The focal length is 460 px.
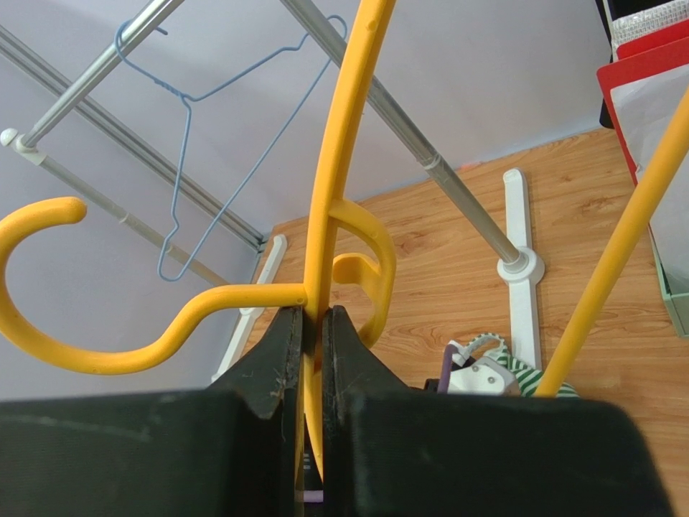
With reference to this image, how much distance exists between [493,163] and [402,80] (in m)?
0.223

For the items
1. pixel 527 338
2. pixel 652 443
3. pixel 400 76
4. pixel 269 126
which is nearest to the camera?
pixel 652 443

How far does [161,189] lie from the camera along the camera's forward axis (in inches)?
41.54

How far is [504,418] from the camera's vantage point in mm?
34

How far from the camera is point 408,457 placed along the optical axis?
0.032m

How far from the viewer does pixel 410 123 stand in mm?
483

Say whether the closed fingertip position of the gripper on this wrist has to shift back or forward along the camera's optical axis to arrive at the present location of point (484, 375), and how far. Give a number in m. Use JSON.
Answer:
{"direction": "forward", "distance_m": 0.273}

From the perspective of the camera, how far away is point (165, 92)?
885mm

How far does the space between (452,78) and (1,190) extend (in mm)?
809

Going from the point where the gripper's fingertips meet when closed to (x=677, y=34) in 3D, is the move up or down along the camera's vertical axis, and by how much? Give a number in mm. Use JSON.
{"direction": "up", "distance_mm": 177}

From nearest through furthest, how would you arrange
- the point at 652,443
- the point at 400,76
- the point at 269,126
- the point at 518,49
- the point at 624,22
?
the point at 624,22 < the point at 652,443 < the point at 518,49 < the point at 400,76 < the point at 269,126

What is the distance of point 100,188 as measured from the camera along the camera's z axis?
93.9cm

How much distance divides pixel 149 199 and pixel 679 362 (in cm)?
98.0

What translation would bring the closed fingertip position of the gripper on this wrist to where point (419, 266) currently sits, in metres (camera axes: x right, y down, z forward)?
(0.138, -0.002, 0.662)

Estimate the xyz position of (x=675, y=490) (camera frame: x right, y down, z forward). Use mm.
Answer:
(312, 220, 455)

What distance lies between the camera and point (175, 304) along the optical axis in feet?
3.385

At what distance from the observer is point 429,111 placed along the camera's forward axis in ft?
2.638

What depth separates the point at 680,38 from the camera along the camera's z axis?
0.342 m

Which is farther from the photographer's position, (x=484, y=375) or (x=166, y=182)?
(x=166, y=182)

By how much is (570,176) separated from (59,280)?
0.911 metres

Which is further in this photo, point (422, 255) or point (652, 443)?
point (422, 255)

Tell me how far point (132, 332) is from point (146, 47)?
55.8 cm

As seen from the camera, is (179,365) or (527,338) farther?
(179,365)

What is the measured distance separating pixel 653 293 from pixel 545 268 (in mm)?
131

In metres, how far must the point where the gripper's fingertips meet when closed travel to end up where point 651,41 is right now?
0.360

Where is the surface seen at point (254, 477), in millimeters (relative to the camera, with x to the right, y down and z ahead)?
(-9, 23, 48)

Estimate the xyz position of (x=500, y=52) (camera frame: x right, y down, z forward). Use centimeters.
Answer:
(22.8, -30.3, 68.9)
